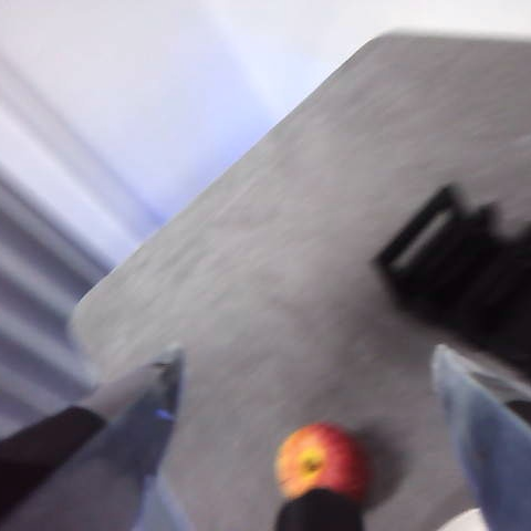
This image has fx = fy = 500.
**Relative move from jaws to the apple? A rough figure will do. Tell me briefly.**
Roughly 1cm to the right, 21cm down and 20cm forward.

